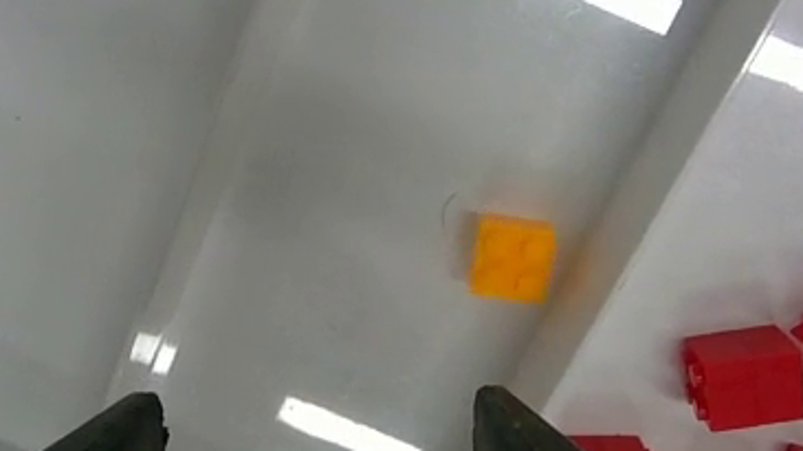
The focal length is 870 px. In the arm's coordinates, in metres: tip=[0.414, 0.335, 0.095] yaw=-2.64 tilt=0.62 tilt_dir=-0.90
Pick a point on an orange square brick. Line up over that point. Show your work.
Orange square brick: pixel (515, 247)
Where the gripper would land: (353, 321)
Offset right in the picture ≈ 0.036 m
Offset up in the picture ≈ 0.019 m
Picture right, in the arm's axes = (cos(yaw), sin(yaw)) = (cos(-2.64), sin(-2.64)) = (-0.877, -0.481)
Picture up, in the arm's axes = (-sin(yaw), cos(yaw)) = (0.481, -0.877)
Move = offset right × picture right + offset up × picture up = 0.036 × (-0.877, -0.481) + 0.019 × (0.481, -0.877) = (-0.022, -0.034) m
Goal = tip + move = (0.414, 0.335) + (-0.022, -0.034) = (0.392, 0.301) m
Length of the move = √((-0.022)² + (-0.034)²) = 0.040 m
Lined up already (within 0.02 m)? 0.040 ≥ 0.02, so no
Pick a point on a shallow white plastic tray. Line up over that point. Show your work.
Shallow white plastic tray: pixel (150, 69)
Where the gripper would land: (353, 321)
Offset right in the picture ≈ -0.043 m
Offset up in the picture ≈ 0.057 m
Picture right, in the arm's axes = (cos(yaw), sin(yaw)) = (cos(-2.64), sin(-2.64)) = (-0.877, -0.481)
Picture up, in the arm's axes = (-sin(yaw), cos(yaw)) = (0.481, -0.877)
Move = offset right × picture right + offset up × picture up = -0.043 × (-0.877, -0.481) + 0.057 × (0.481, -0.877) = (0.065, -0.029) m
Goal = tip + move = (0.414, 0.335) + (0.065, -0.029) = (0.479, 0.306) m
Length of the move = √(0.065² + (-0.029)²) = 0.071 m
Lined up already (within 0.02 m)? 0.071 ≥ 0.02, so no
